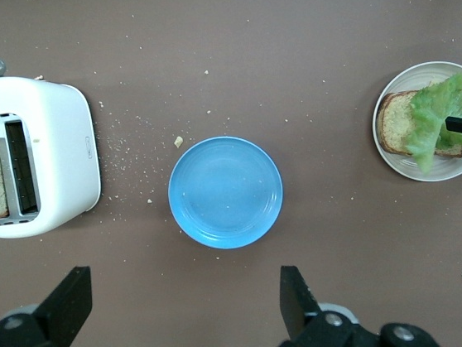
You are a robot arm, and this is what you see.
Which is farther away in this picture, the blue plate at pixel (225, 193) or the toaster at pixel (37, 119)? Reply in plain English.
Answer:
It's the blue plate.
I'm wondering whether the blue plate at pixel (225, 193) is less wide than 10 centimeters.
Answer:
No.
